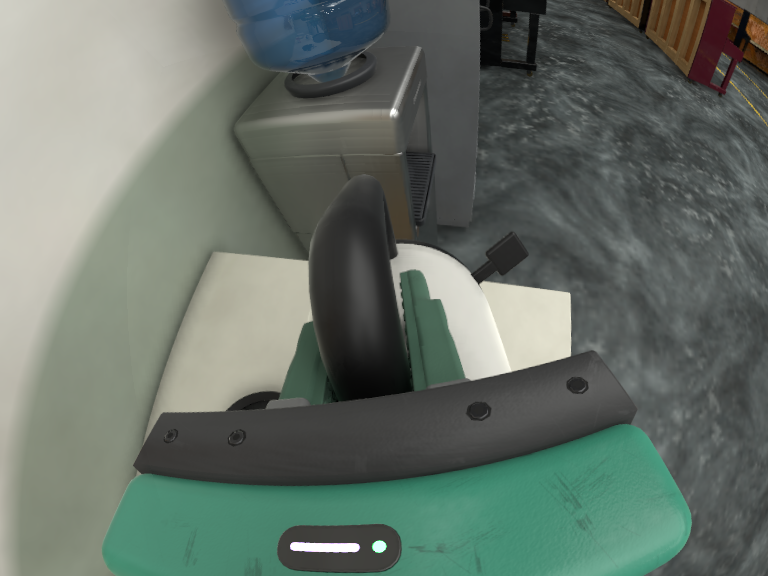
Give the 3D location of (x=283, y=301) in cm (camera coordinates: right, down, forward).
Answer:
(-15.0, 2.0, 47.1)

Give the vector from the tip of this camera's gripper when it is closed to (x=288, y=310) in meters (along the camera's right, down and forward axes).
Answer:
(-0.136, 0.029, 0.310)

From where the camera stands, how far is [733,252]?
1158 millimetres

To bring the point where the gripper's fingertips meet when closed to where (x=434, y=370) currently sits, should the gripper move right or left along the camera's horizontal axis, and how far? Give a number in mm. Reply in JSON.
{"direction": "right", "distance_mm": 17}

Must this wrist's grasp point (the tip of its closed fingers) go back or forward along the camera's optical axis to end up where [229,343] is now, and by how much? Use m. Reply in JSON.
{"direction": "forward", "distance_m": 0.300}

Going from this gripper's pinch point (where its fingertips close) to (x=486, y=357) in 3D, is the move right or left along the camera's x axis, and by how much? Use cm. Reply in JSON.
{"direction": "right", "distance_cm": 5.3}

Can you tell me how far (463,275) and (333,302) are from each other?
0.544ft

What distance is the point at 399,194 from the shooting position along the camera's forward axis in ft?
1.982

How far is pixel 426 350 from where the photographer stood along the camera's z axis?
9.4cm

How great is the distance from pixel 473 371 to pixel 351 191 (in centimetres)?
9.1

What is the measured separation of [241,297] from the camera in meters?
0.487

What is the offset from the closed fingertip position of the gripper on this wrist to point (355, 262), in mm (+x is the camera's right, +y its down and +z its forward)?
(-4, -10, -70)

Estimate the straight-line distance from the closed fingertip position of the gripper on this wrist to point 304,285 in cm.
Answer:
34.5

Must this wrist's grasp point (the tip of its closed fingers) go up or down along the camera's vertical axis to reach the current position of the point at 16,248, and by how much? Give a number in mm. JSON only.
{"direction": "up", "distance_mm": 48}

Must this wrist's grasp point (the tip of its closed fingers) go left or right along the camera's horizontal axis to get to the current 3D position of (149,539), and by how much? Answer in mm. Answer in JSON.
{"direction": "left", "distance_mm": 40}

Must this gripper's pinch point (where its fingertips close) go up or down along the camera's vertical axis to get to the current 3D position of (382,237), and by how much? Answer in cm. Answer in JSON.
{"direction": "up", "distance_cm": 1.8}

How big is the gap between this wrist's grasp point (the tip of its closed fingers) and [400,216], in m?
0.535

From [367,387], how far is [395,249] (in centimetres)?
15.0

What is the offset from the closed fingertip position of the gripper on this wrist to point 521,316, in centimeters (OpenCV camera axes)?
(18.4, 3.4, 25.0)

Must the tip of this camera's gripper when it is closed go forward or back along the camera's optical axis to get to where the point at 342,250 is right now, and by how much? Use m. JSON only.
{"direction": "back", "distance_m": 0.069}
